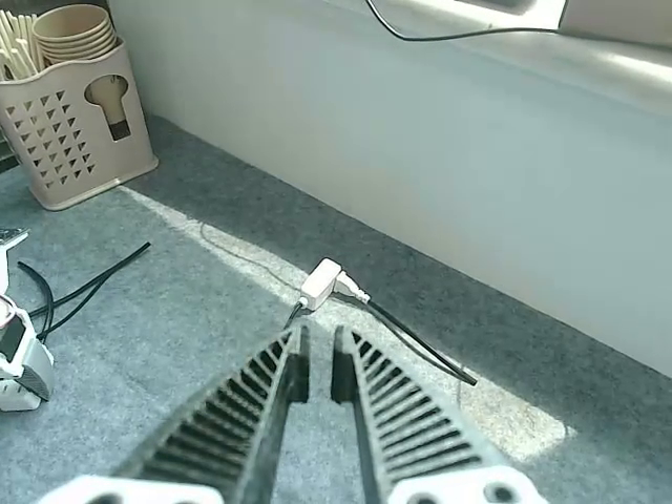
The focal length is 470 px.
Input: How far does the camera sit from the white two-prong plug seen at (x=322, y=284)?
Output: 0.463 metres
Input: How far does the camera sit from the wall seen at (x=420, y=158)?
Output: 0.461 metres
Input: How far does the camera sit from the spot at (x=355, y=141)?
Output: 0.498 metres
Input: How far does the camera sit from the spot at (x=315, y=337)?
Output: 0.450 metres
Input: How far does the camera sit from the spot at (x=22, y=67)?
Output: 0.481 metres
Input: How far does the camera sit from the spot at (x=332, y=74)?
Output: 0.463 metres
